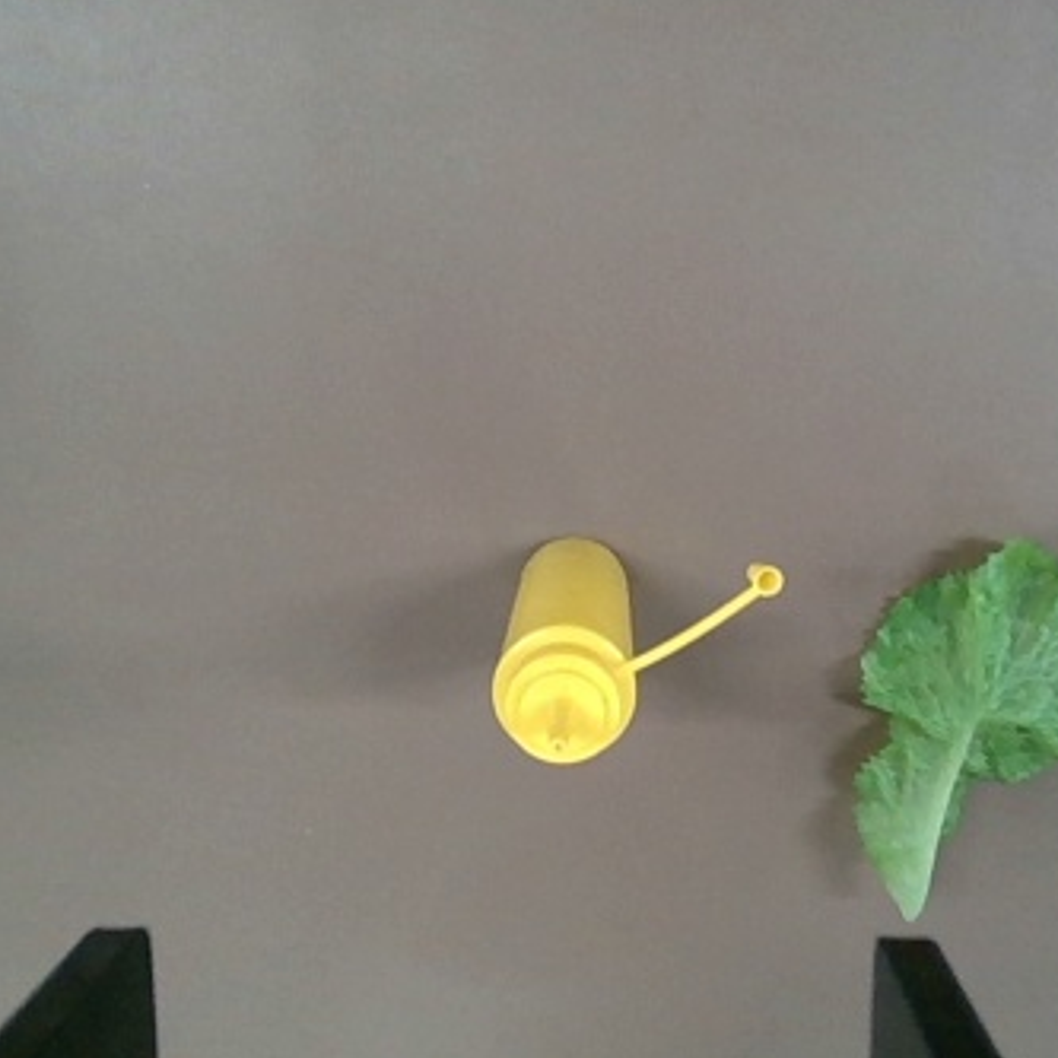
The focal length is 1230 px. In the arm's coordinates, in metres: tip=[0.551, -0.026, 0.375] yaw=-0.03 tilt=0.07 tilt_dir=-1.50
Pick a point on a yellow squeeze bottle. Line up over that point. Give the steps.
Yellow squeeze bottle: at (567, 687)
Spot straight below the gripper: (564, 493)
Error right in the picture ~ 0.002 m
Error up in the picture ~ -0.038 m
Picture right, in the arm's axes = (cos(yaw), sin(yaw)) = (cos(-0.03), sin(-0.03)) = (1.000, -0.030)
Picture up, in the arm's axes = (-sin(yaw), cos(yaw)) = (0.030, 1.000)
Move = error right * picture right + error up * picture up = 0.002 * (1.000, -0.030) + (-0.038) * (0.030, 1.000) = (0.001, -0.038) m
New position = tip + move = (0.551, -0.026) + (0.001, -0.038) = (0.552, -0.064) m
Length of the move = sqrt(0.001**2 + (-0.038)**2) = 0.038 m
Already lined up (within 0.02 m)? 0.038 >= 0.02, so no
